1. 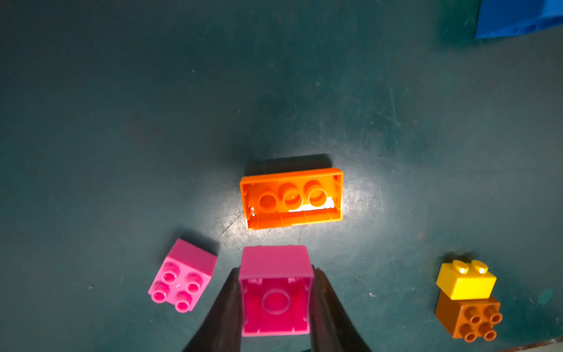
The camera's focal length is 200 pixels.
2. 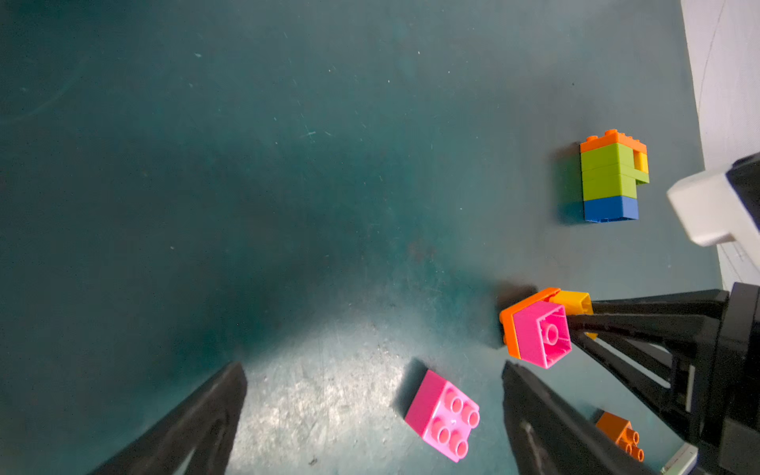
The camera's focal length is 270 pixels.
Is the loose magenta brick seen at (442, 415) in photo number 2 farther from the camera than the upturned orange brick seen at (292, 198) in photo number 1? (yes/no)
Yes
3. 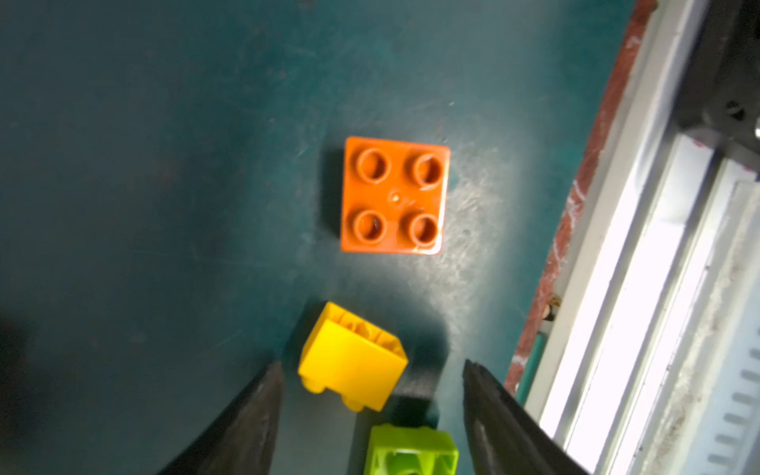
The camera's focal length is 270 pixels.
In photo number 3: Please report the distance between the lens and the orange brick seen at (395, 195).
About 8.0 cm
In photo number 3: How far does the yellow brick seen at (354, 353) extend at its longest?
About 3.3 cm
